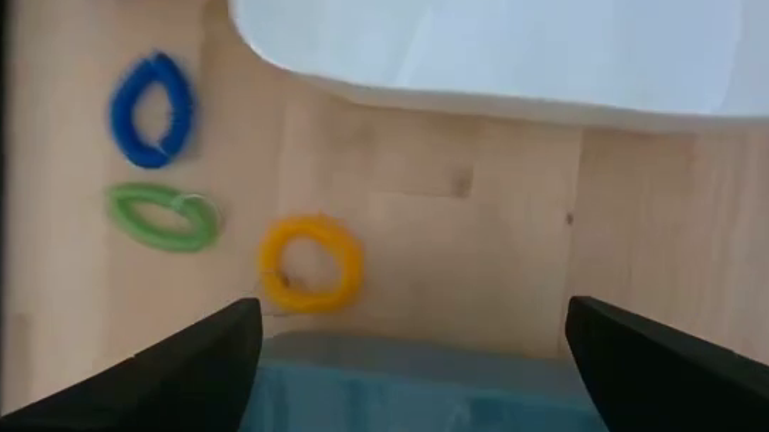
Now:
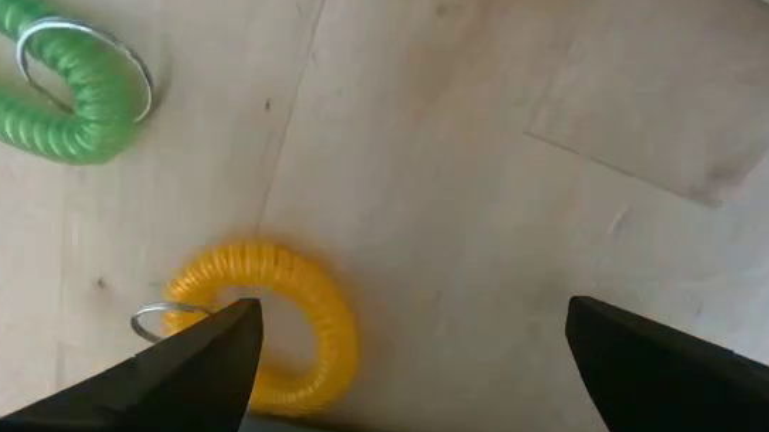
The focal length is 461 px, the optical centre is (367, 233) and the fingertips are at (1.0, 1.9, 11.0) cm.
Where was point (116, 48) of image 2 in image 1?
[206, 201]
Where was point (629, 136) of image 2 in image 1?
[412, 179]
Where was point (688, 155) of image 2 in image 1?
[438, 178]
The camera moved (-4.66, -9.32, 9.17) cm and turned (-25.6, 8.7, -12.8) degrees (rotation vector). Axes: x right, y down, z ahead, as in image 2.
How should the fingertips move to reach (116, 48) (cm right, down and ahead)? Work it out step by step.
Same point in image 1: (206, 201)
Lens distortion: small
With the camera's turn undone = (206, 201) rotated by (25.6, -8.7, 12.8) degrees = (126, -96)
Shift in y = -96 - 48 = -144 px
Pixels from centre = -96 - 233 = -329 px
Depth = (focal length * move down - pixels from centre * move ahead) / shift = (461 * (-9.32) - (-329) * 9.17) / (-144) = (-4296.52 - (-3016.93)) / (-144) = -1279.59 / (-144) = 8.9 cm
Right of the camera = (x - centre x) * depth / focal length = (116 - 367) * 8.9 / 461 = -4.8 cm
Down from the camera = (y - centre y) * depth / focal length = (48 - 233) * 8.9 / 461 = -3.6 cm
From the fingertips = (right, down, depth) - fingertips = (-4.8, -3.6, 8.9) - (1.0, 1.9, 11.0) = (-5.8, -5.5, -2.1) cm
Is that point where the fingertips would close? no
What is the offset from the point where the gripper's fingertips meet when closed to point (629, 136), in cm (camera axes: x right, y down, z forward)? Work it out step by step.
Same point in image 1: (412, 179)
Lens distortion: small
With the camera's turn undone = (412, 179) rotated by (25.6, -8.7, 12.8) degrees = (381, -50)
Shift in x = 381 - 629 = -248 px
Pixels from centre = 381 - 367 = 14 px
Depth = (focal length * move right - pixels from centre * move ahead) / shift = (461 * (-4.66) - 14 * 9.17) / (-248) = (-2148.26 - 128.38) / (-248) = -2276.64 / (-248) = 9.2 cm
Right of the camera = (x - centre x) * depth / focal length = (629 - 367) * 9.2 / 461 = 5.2 cm
Down from the camera = (y - centre y) * depth / focal length = (136 - 233) * 9.2 / 461 = -1.9 cm
From the fingertips = (right, down, depth) - fingertips = (5.2, -1.9, 9.2) - (1.0, 1.9, 11.0) = (4.2, -3.8, -1.8) cm
Is that point where the fingertips would close? no
